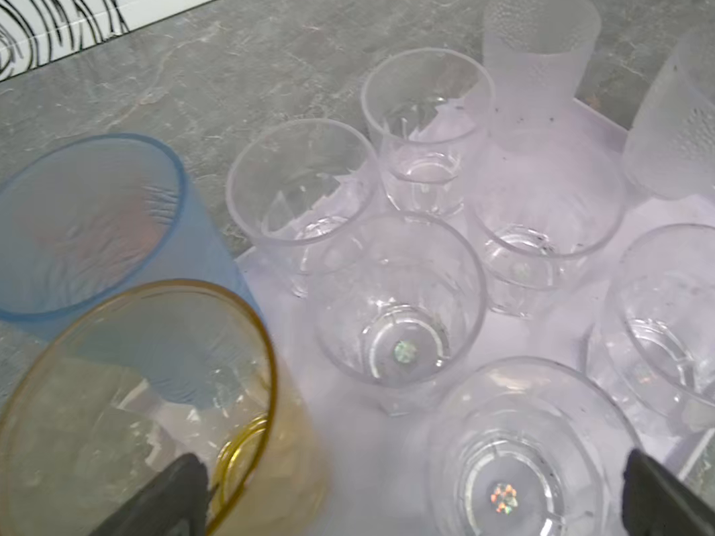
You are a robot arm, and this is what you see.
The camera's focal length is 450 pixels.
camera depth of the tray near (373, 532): 23.4 cm
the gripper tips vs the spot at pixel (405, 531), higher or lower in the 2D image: higher
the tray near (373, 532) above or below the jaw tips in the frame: below
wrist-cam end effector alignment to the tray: left by 2.1 cm / down by 15.4 cm
